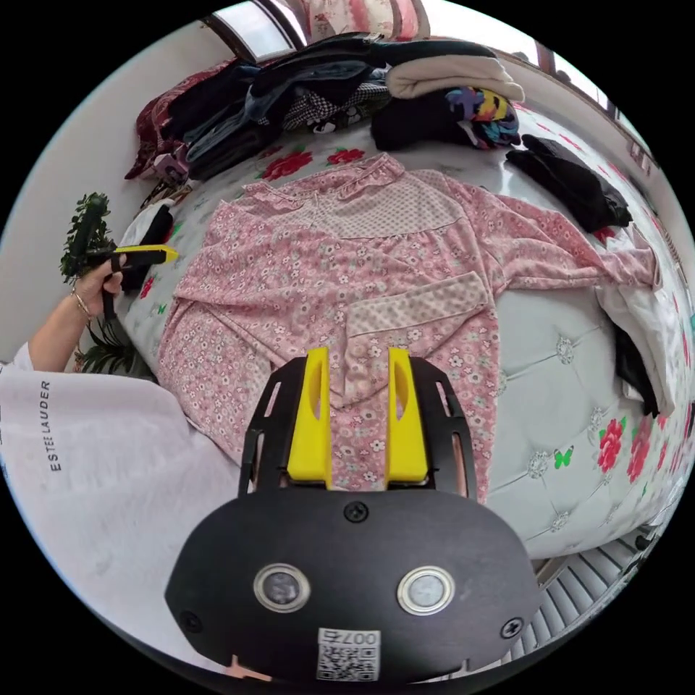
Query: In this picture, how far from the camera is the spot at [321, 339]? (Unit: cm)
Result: The spot at [321, 339] sits about 22.3 cm away.
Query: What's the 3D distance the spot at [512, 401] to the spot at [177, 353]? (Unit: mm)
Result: I'd say 489 mm.
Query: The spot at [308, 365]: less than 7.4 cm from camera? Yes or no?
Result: no
